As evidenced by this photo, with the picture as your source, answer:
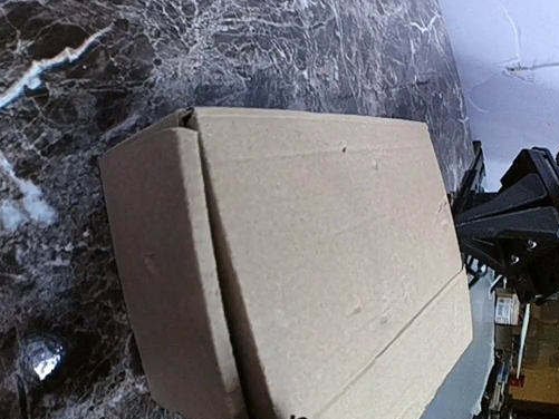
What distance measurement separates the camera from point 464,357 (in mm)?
513

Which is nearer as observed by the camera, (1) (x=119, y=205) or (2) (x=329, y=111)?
(1) (x=119, y=205)

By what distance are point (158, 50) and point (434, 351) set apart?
184 millimetres

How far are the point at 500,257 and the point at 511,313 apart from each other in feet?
2.132

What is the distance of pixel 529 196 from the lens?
21.2 cm

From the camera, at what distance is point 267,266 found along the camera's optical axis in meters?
0.097

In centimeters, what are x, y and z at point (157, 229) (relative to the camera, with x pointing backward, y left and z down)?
(-9.7, 3.2, 0.5)

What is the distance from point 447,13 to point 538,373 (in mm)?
4294

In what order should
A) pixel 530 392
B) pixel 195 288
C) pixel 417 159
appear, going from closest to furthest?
pixel 195 288, pixel 417 159, pixel 530 392

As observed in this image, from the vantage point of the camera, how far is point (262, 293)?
0.308 ft

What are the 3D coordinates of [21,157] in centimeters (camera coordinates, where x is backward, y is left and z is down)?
(-9.7, 7.8, -1.7)

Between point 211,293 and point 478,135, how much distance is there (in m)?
0.694

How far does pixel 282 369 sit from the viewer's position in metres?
0.093

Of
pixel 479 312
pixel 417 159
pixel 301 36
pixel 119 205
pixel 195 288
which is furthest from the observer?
pixel 479 312

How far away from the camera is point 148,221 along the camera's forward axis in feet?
0.325

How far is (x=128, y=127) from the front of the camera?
127 millimetres

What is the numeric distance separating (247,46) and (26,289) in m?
0.144

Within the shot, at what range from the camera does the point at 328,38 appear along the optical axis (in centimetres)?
23.4

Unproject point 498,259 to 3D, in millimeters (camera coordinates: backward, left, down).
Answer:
(-237, -153, 32)

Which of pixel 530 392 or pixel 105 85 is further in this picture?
pixel 530 392

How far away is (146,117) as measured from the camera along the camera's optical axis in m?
0.133

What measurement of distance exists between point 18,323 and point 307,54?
0.199 m

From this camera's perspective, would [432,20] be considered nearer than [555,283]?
No
